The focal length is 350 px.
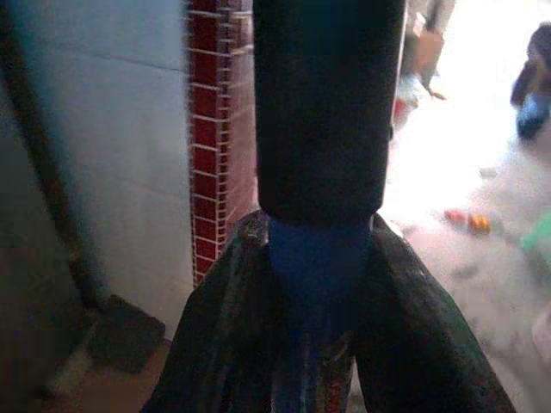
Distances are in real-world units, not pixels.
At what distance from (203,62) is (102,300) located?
27.69 inches

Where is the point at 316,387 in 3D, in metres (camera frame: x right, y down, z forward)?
(0.009, 0.041, 0.077)

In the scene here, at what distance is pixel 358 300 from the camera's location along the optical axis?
0.07 metres

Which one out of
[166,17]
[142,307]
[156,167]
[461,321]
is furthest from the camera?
[142,307]

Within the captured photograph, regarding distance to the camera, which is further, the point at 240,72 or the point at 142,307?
the point at 142,307

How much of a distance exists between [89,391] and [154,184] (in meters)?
0.56

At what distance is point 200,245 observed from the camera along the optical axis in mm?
664

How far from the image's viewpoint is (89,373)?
84.9 cm

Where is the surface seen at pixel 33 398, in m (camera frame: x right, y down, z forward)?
(-0.537, 0.436, 0.778)

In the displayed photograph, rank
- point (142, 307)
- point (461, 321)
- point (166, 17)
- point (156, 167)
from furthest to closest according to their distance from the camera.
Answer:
1. point (142, 307)
2. point (156, 167)
3. point (166, 17)
4. point (461, 321)

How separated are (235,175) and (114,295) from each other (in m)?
0.54

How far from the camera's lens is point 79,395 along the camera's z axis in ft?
2.70

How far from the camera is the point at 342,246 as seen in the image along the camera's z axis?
0.209 feet

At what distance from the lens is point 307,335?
7.3cm

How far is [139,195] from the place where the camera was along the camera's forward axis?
67.8 cm

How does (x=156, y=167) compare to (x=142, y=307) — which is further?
(x=142, y=307)

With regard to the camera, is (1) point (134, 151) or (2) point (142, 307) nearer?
(1) point (134, 151)

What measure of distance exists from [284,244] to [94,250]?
0.89 metres

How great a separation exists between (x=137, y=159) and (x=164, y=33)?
23.4 centimetres

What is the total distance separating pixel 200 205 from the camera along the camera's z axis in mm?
609

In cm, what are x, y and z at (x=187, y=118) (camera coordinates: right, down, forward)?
(-13.6, -12.9, 53.8)

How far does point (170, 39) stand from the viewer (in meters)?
0.49

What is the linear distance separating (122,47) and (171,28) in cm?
10.1
